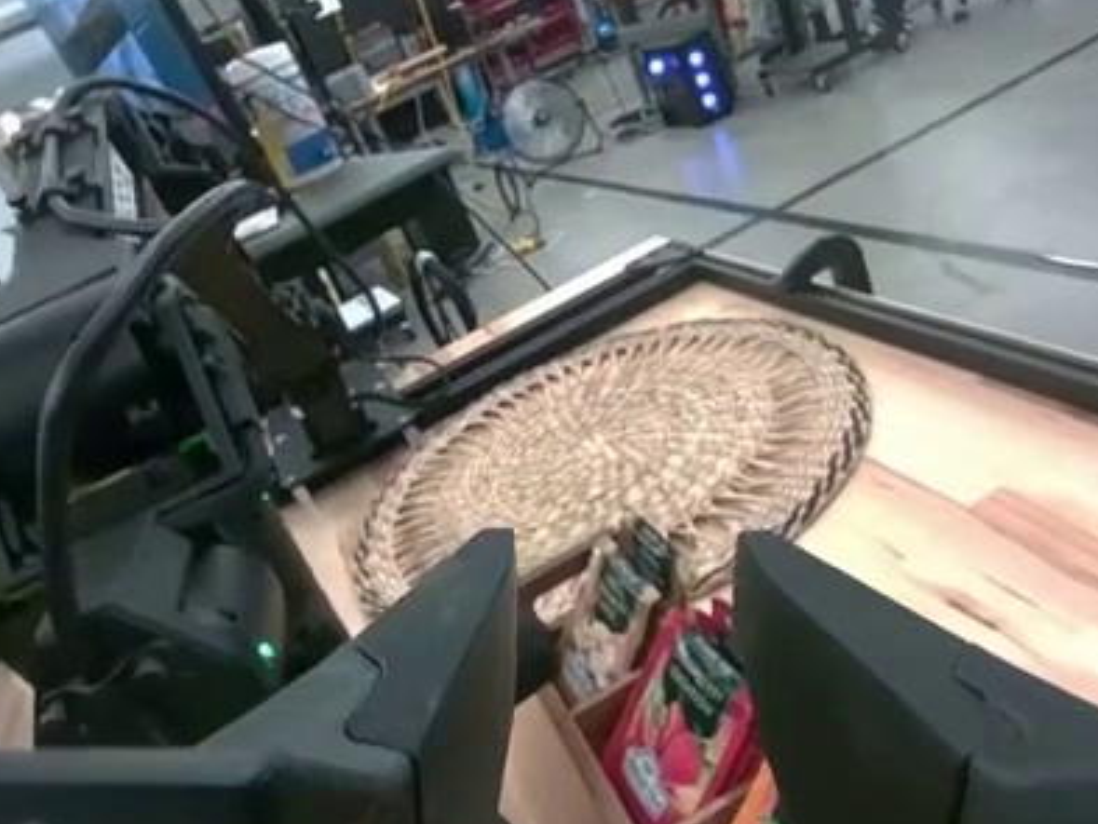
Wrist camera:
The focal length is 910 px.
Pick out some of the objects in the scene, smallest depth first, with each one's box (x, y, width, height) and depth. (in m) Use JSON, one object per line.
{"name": "woven wicker placemat", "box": [352, 318, 520, 297], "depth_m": 0.611}
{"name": "round fan", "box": [500, 78, 90, 87], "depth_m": 5.240}

